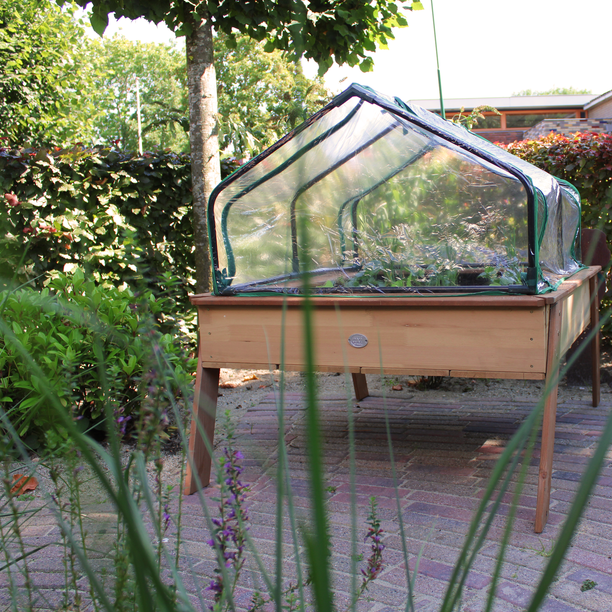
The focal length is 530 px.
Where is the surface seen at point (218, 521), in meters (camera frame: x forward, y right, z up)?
(0.95, -0.15, -0.38)

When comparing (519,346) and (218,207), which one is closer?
(519,346)

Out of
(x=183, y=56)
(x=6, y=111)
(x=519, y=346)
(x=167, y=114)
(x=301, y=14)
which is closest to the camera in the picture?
(x=301, y=14)

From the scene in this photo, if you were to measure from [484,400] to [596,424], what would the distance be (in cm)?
87

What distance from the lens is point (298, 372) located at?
3.29 m

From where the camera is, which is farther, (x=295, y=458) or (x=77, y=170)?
(x=77, y=170)

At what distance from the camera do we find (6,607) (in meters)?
1.55

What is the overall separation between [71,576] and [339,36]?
4.19 m

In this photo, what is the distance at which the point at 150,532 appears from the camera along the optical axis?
2.09 metres

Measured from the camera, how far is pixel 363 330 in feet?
7.93

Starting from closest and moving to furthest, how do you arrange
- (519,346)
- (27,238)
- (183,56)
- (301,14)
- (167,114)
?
(301,14), (519,346), (27,238), (167,114), (183,56)

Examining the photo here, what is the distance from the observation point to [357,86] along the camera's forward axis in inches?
97.5

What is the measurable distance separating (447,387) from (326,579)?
445 centimetres

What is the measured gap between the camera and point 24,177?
164 inches

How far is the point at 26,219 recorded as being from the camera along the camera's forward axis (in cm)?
419

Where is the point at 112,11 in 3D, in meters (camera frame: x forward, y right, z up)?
(3.91, -1.41, 2.14)

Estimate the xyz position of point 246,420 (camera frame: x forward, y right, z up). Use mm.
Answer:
(3876, -434, -836)

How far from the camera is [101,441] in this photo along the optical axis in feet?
11.4

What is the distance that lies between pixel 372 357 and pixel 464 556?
1.97 m

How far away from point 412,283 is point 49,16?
49.7ft

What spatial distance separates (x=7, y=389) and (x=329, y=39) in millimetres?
3540

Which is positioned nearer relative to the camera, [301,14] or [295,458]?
[301,14]

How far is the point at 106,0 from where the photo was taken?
3.82m
